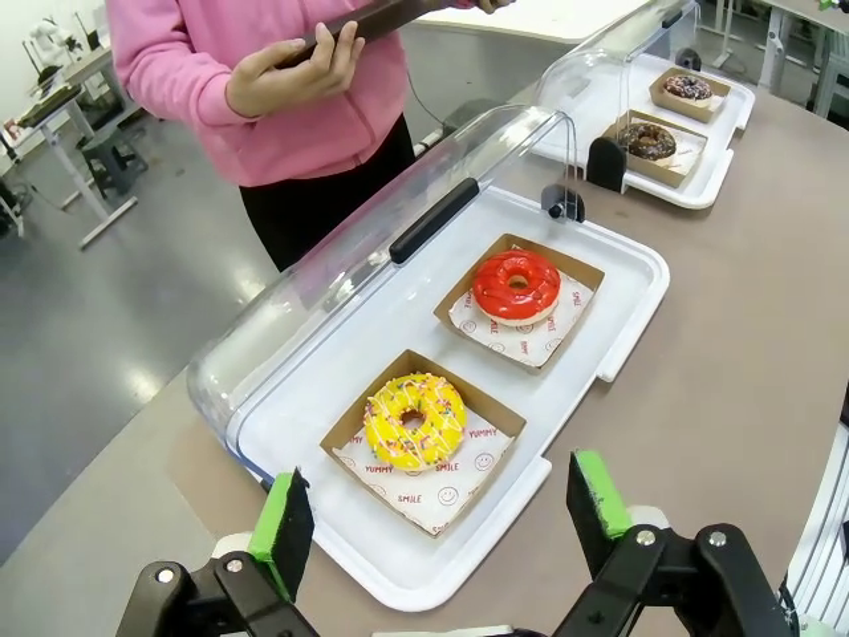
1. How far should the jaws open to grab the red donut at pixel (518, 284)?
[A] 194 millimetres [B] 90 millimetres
[B]
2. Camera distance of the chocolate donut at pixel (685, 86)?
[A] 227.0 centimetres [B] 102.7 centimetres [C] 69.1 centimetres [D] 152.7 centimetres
[C]
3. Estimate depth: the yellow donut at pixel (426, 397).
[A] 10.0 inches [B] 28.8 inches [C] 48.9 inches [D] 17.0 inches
[D]
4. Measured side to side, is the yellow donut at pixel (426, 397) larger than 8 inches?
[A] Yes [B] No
[B]
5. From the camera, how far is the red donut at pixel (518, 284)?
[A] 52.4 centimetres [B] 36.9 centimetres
[A]
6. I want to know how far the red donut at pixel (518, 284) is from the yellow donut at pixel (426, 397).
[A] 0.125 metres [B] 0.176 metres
[B]
